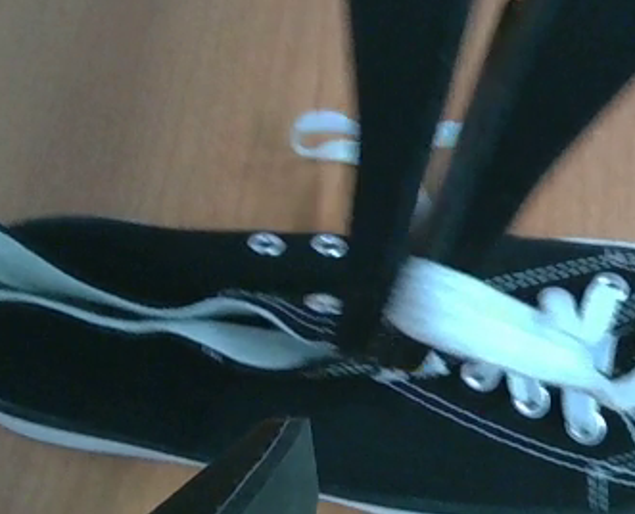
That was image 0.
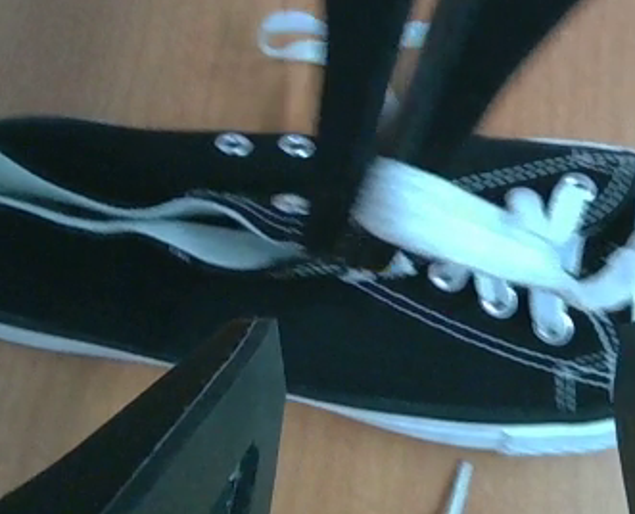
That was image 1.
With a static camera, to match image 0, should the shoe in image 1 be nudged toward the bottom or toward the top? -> toward the bottom
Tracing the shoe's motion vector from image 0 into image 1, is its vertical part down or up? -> up
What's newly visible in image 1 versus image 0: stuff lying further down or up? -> down
